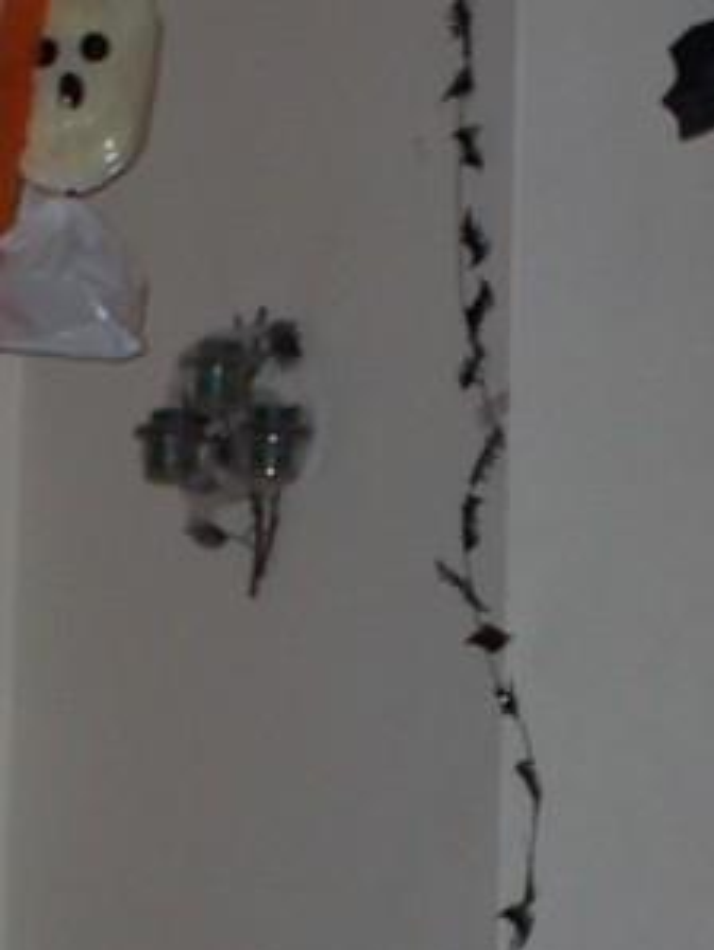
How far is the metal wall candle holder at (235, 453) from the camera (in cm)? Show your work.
Edge pixels: (267, 311), (188, 538)
Real size ≈ 19.3 cm
Apparent size = √((267 − 188)² + (538 − 311)²) = 240 px
Focal length ≈ 6560 px
Distance = focal length × real size ÷ apparent size = 6560 × 19.3 ÷ 240 = 527.5 cm
